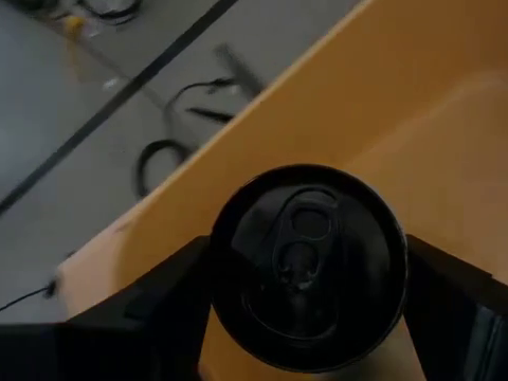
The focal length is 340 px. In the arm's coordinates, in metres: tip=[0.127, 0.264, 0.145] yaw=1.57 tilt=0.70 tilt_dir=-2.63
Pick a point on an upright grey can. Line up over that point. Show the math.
Upright grey can: at (308, 266)
Spot straight below the gripper: (294, 253)
Offset right in the picture ≈ 0.008 m
Offset up in the picture ≈ -0.004 m
Picture right, in the arm's axes = (cos(yaw), sin(yaw)) = (cos(1.57), sin(1.57)) = (0.001, 1.000)
Picture up, in the arm's axes = (-sin(yaw), cos(yaw)) = (-1.000, 0.001)
Move = offset right × picture right + offset up × picture up = 0.008 × (0.001, 1.000) + (-0.004) × (-1.000, 0.001) = (0.004, 0.008) m
Target = tip + move = (0.127, 0.264) + (0.004, 0.008) = (0.131, 0.272) m
Distance to move = √(0.004² + 0.008²) = 0.009 m
Lined up already (within 0.02 m)? 0.009 < 0.02, so yes
